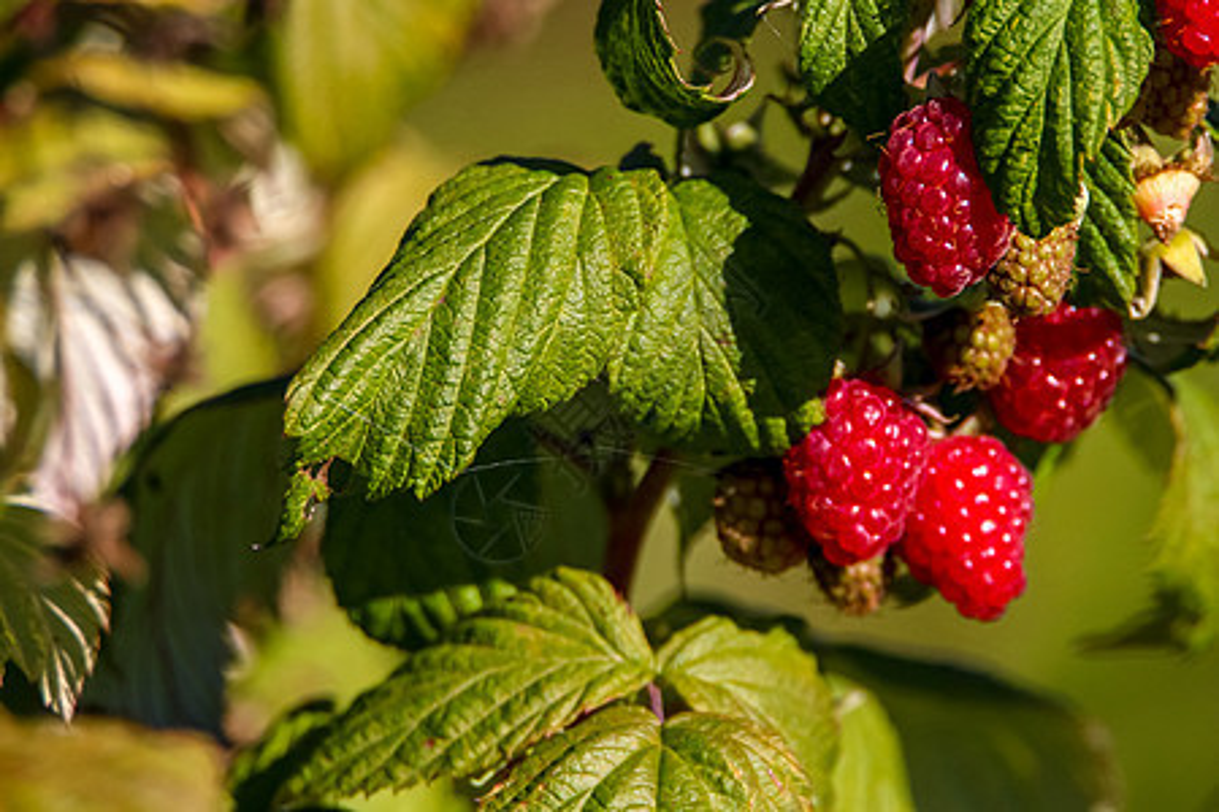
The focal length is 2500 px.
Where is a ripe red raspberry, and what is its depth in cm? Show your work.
Position in the image: (941, 198)
Endpoints: (919, 106), (960, 290)
Apparent size = √((960 - 919)² + (290 - 106)²) = 189 px
Real size ≈ 2.2 cm
Depth = focal length · real size / apparent size = 2500 · 2.2 / 189 = 29.1 cm
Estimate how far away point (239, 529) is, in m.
0.371
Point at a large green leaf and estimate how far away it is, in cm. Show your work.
Position in the image: (570, 320)
Endpoints: (293, 385), (830, 266)
Apparent size = √((830 - 293)² + (385 - 266)²) = 550 px
Real size ≈ 6.6 cm
Depth = focal length · real size / apparent size = 2500 · 6.6 / 550 = 30.0 cm
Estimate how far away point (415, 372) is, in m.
0.290
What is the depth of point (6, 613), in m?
0.315
